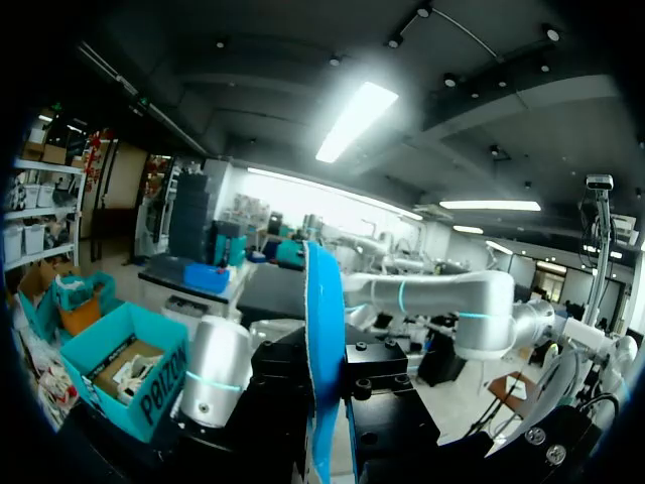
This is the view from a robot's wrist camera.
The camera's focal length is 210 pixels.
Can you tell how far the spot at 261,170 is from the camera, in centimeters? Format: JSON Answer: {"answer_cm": 472.5}
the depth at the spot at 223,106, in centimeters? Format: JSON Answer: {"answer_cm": 283.0}
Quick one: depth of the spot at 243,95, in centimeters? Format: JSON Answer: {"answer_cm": 249.0}
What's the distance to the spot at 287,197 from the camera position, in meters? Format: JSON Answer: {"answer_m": 4.973}
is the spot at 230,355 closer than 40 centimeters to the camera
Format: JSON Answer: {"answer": true}
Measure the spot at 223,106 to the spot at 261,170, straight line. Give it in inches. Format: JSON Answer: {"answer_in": 79.7}
